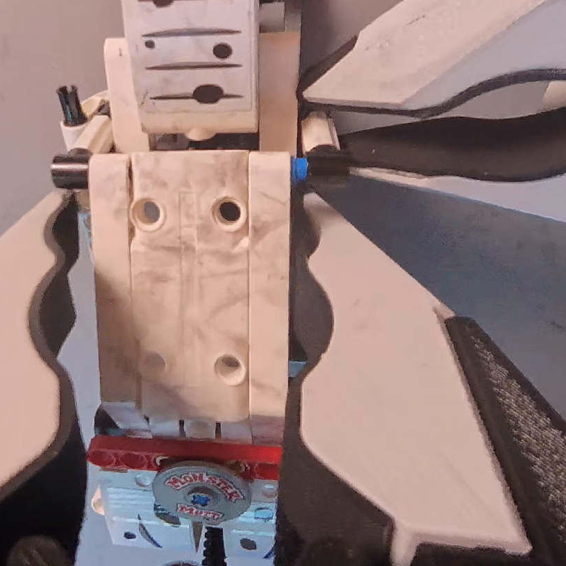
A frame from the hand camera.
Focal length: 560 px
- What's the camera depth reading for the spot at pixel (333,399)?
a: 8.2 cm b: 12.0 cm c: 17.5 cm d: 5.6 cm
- a
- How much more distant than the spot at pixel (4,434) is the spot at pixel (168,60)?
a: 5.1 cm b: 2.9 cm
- b
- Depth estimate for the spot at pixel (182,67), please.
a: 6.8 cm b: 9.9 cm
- b
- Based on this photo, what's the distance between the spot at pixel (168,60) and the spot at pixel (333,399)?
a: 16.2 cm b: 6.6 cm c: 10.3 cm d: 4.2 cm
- b
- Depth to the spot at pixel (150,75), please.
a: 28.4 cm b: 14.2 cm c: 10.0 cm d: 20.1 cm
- c
